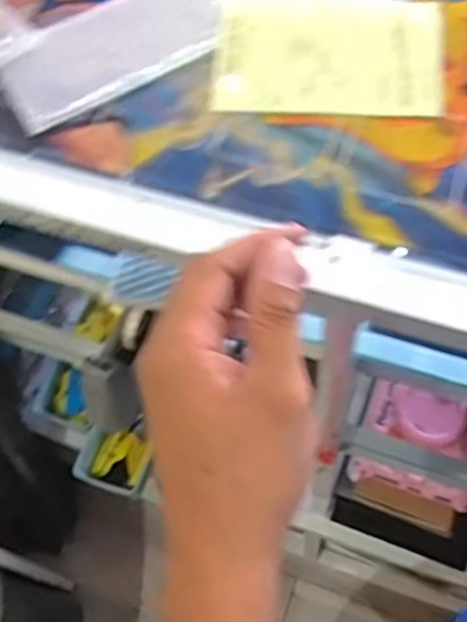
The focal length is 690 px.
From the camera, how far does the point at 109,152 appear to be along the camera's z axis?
0.45 metres

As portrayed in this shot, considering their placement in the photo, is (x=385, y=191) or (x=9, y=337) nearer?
(x=385, y=191)

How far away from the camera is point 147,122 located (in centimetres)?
45.7

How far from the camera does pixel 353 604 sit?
1299 mm

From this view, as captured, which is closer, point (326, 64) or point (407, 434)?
point (326, 64)

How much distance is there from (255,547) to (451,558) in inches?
33.62

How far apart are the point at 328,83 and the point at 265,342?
243 millimetres

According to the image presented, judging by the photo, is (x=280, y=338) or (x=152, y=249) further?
(x=152, y=249)

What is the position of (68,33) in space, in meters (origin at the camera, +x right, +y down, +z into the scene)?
(-0.118, -0.198, 0.485)

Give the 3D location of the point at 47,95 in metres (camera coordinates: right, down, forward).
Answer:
(-0.126, -0.146, 0.463)

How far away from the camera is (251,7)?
0.47m

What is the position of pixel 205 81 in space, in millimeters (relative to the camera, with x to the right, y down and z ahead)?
(-19, -156, 463)

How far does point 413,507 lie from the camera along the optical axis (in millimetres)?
1042

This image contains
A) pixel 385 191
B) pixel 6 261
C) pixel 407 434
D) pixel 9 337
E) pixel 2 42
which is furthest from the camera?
pixel 407 434

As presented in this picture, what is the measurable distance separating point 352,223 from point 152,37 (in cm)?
20.3

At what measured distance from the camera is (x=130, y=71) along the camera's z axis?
0.47 metres

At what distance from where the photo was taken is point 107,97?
46.2 cm

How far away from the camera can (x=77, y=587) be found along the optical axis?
1320mm

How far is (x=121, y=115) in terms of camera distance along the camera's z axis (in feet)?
1.51

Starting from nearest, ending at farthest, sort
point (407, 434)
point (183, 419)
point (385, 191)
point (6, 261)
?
point (183, 419) < point (385, 191) < point (6, 261) < point (407, 434)

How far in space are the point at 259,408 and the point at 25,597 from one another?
3.631 feet

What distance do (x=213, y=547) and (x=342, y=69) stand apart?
32.2cm

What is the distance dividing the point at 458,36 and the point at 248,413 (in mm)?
341
